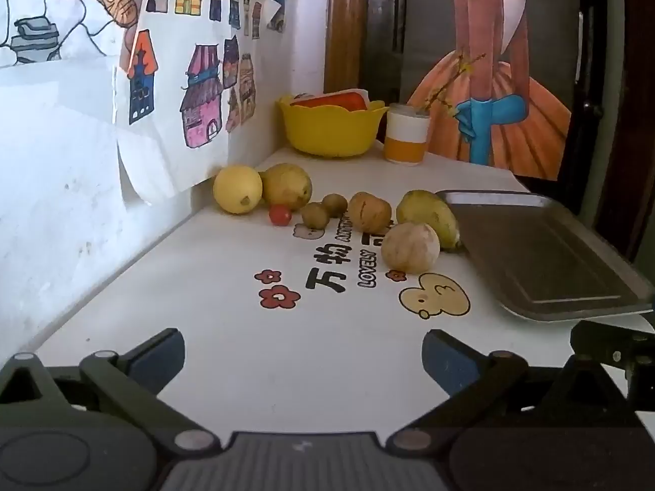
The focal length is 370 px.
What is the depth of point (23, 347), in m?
0.188
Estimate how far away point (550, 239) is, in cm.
39.5
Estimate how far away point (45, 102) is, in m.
0.183
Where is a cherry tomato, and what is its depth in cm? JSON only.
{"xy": [279, 212], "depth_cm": 39.1}
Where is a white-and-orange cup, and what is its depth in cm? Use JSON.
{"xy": [404, 144], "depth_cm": 64.8}
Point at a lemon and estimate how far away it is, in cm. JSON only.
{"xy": [237, 185], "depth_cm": 39.5}
